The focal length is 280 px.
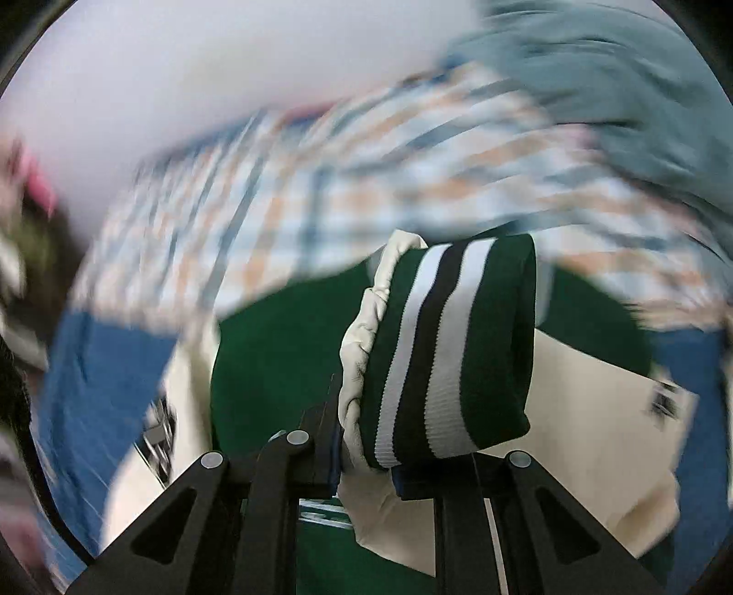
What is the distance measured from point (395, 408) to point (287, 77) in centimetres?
76.7

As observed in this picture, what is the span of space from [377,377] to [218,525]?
0.199ft

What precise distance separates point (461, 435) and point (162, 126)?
1.011 m

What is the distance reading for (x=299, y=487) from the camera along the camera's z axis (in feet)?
0.210

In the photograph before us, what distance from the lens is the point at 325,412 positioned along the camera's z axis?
90 mm

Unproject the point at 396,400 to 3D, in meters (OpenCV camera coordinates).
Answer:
(0.007, 0.023, 0.069)

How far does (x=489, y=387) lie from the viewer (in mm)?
56

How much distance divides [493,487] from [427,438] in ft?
0.101

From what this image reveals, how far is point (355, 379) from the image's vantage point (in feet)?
0.269

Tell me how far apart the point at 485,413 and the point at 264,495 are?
56 mm

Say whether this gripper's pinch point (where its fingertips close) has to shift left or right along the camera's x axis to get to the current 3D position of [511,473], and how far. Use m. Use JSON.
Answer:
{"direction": "right", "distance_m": 0.040}

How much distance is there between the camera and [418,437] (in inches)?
2.45

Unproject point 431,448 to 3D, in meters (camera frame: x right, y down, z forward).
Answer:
(0.015, 0.034, 0.061)

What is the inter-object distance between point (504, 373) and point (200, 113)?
2.978 ft

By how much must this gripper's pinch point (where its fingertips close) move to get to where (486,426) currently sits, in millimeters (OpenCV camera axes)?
(26, -10, -73)

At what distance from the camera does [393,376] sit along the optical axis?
0.238 feet

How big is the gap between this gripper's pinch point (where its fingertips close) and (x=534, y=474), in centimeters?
8.5

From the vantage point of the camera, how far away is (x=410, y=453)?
0.063 m

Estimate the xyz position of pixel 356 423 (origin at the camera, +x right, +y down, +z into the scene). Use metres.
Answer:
(-0.003, 0.033, 0.078)

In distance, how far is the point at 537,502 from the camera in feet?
0.164

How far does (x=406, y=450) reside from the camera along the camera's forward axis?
0.064m
